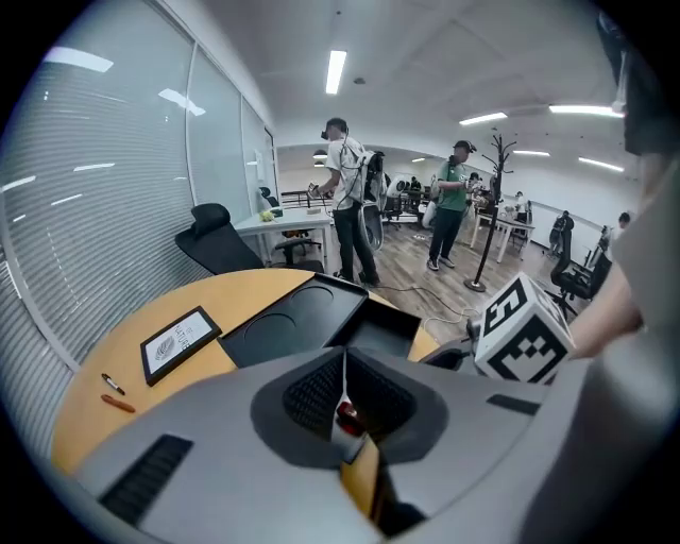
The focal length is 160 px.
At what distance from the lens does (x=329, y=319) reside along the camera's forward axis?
25.5 cm

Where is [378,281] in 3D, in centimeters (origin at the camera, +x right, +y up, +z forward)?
(42.2, -12.4, 189.1)

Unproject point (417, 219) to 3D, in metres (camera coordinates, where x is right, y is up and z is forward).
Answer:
(2.212, 1.550, 4.470)

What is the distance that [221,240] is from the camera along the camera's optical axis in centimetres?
89.0

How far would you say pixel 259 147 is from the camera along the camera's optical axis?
2183 mm

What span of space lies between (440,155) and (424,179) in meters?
0.912

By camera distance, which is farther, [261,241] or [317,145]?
[317,145]

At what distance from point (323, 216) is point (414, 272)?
1410mm

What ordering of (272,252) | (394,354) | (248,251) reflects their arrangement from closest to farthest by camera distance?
(394,354) → (248,251) → (272,252)

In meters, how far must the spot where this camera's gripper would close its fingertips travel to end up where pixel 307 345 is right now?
0.126

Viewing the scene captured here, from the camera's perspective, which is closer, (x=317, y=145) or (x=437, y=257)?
(x=437, y=257)

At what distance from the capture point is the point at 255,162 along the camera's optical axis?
2.021m

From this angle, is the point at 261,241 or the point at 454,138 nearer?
the point at 261,241

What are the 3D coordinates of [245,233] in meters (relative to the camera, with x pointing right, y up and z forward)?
(-0.870, 0.335, 1.285)

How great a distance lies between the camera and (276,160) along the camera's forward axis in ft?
10.767

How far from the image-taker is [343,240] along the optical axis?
5.176 feet

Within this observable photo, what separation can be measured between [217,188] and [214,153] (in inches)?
12.80

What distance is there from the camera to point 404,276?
1988 millimetres

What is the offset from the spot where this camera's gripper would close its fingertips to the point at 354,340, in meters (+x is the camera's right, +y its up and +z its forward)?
(0.012, -0.079, 0.178)

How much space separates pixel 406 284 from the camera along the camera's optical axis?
184.6 centimetres

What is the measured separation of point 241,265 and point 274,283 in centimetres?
67.8

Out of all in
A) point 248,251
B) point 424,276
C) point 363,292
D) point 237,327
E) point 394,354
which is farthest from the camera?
point 424,276

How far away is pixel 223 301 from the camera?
39.9cm

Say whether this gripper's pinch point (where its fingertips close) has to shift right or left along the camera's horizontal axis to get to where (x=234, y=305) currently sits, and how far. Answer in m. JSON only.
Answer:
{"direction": "left", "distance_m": 0.306}

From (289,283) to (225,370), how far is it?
0.302 metres

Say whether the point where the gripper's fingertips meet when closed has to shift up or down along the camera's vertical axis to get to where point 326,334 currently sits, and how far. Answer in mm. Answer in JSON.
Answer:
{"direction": "down", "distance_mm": 41}

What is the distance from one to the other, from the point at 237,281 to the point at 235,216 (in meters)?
1.389
